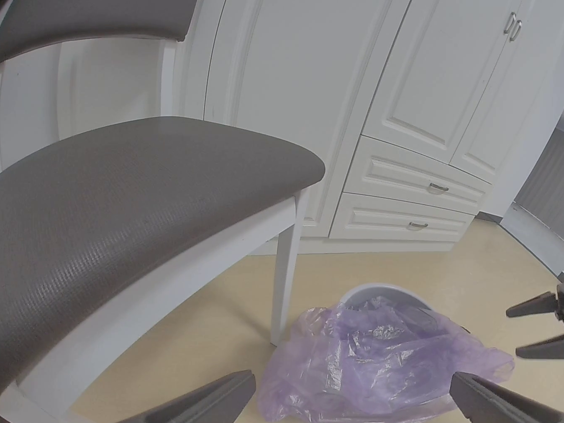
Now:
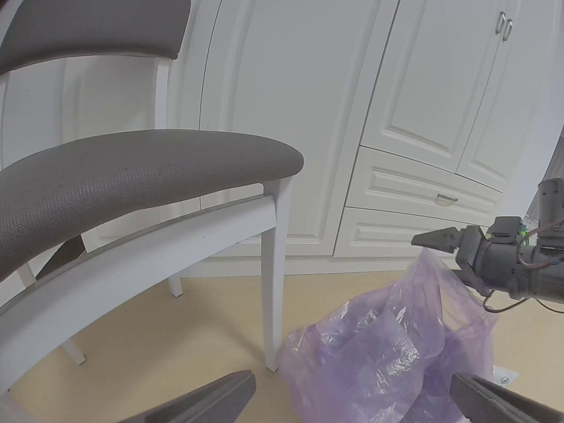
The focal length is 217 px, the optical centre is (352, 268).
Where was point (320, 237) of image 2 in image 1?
[317, 220]
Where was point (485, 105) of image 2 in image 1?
[485, 101]
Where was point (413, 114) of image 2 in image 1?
[414, 107]
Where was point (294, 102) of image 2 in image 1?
[301, 90]
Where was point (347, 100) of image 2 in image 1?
[353, 90]
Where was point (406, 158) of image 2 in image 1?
[404, 148]
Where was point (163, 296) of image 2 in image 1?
hidden
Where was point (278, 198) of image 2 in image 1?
[299, 199]
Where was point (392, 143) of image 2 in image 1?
[392, 134]
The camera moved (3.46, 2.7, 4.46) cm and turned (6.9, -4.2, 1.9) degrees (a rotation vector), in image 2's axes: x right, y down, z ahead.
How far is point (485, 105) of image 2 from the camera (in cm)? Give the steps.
Same point in image 1: (485, 101)
Lens distortion: too large to triangulate
Depth by eye ≈ 56.7 cm
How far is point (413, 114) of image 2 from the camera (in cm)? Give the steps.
Same point in image 1: (414, 107)
Lens distortion: too large to triangulate
Depth by eye ≈ 52.7 cm
